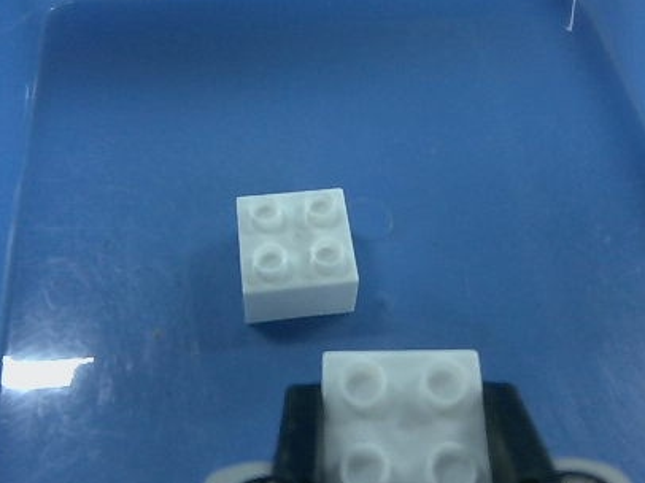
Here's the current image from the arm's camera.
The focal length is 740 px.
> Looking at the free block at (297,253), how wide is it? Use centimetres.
3.1 centimetres
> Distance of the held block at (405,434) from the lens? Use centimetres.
14.3 centimetres
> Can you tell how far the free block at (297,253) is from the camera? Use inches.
8.1 inches
